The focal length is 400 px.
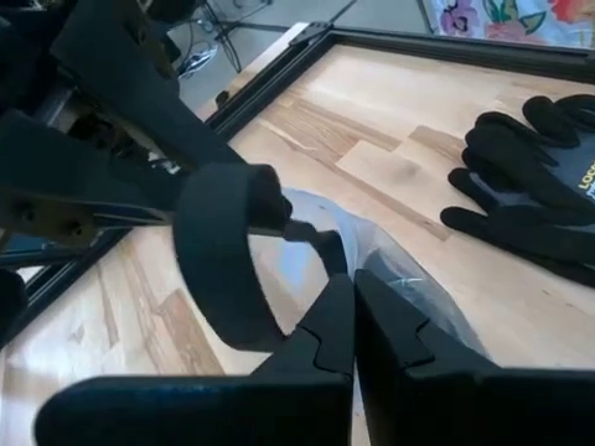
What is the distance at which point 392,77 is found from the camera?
506 millimetres

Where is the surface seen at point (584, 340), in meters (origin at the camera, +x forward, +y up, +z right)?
(0.231, -0.070, 0.170)

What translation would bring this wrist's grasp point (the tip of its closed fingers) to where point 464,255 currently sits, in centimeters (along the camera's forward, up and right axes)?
(19.6, -0.7, 11.4)

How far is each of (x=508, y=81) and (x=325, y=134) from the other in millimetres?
209

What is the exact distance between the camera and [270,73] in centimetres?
66.4

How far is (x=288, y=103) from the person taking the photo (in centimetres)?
60.3

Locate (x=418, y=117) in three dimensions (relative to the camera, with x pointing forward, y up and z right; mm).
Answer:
(433, 115, 131)

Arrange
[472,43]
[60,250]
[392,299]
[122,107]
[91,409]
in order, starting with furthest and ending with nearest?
[60,250]
[472,43]
[122,107]
[392,299]
[91,409]

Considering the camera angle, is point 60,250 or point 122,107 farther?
point 60,250

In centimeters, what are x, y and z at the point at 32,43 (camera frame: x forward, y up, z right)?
(11.9, 5.2, -7.7)

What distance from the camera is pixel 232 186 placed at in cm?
11.5

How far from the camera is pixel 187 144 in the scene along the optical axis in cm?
12.0

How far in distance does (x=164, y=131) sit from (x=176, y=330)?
34.4 cm

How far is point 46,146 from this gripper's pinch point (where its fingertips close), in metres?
0.091

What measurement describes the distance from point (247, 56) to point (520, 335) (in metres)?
3.373

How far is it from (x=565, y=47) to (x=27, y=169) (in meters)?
0.427

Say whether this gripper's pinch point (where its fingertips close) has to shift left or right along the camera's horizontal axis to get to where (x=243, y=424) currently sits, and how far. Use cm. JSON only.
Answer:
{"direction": "left", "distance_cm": 1.9}

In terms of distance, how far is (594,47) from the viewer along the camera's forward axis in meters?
0.335

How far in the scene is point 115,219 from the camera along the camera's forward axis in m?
0.149

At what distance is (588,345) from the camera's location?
0.229m

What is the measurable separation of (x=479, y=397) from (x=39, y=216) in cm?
12.7

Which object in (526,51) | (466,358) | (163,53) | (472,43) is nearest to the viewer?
(466,358)

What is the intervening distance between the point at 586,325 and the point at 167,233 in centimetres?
47.2

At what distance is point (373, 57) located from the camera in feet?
1.832

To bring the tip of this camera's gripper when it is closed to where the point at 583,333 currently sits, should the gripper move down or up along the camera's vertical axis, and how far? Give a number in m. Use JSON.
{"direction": "down", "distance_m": 0.048}

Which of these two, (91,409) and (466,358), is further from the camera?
(466,358)

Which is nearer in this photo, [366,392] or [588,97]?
[366,392]
